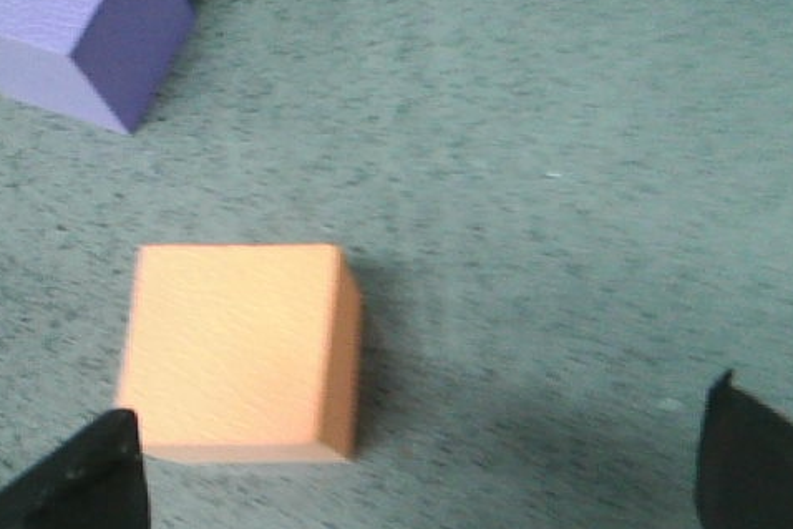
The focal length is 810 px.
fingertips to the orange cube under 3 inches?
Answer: no
